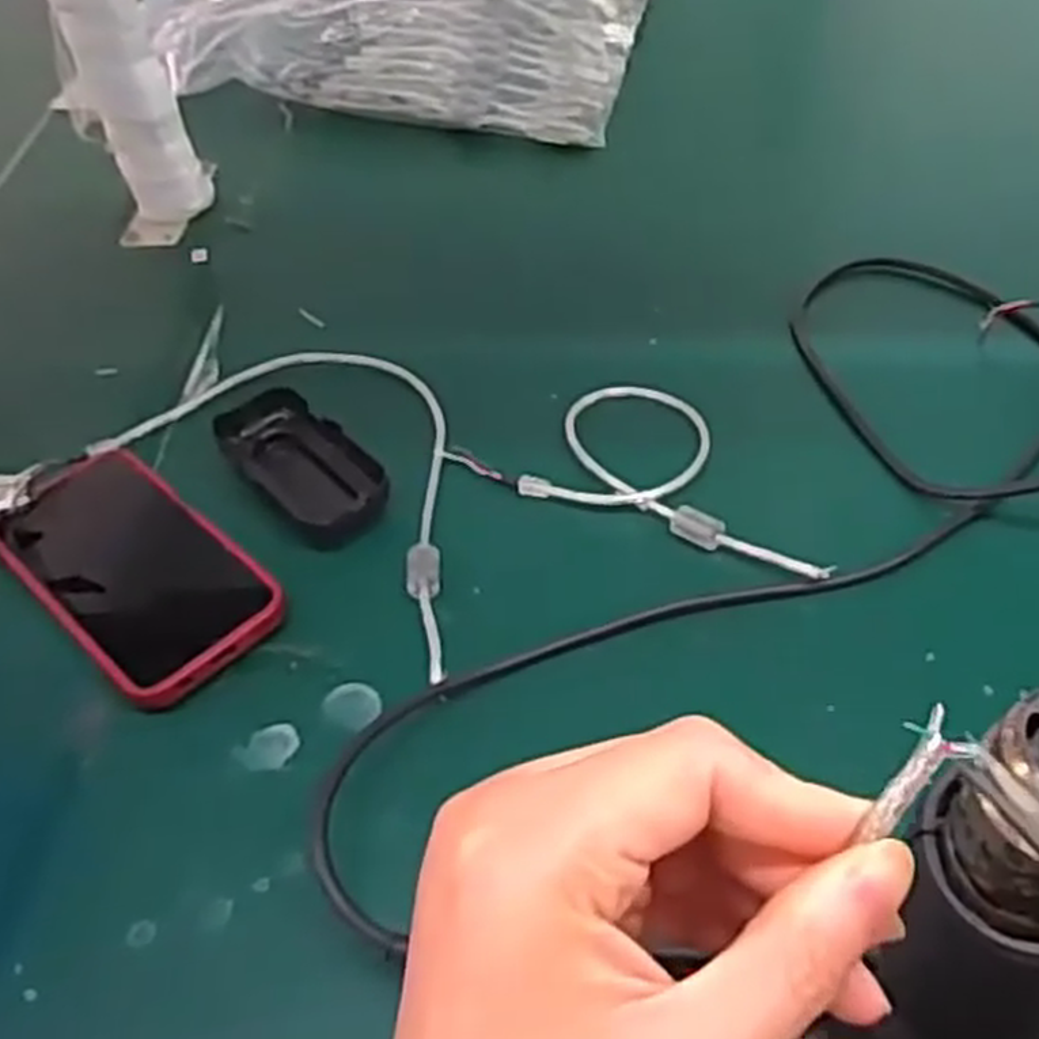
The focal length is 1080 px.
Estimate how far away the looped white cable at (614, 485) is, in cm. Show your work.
Endpoints: (449, 456), (829, 568)
Real size ≈ 21.8 cm
Size in pixels = √((829 − 449)² + (568 − 456)²) = 396 px
Distance from the camera = focal length × real size ÷ size in pixels = 1080 × 21.8 ÷ 396 = 59.5 cm
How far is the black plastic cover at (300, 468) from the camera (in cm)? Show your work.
Endpoints: (240, 404), (369, 528)
Real size ≈ 9.7 cm
Size in pixels = √((369 − 240)² + (528 − 404)²) = 179 px
Distance from the camera = focal length × real size ÷ size in pixels = 1080 × 9.7 ÷ 179 = 58.5 cm
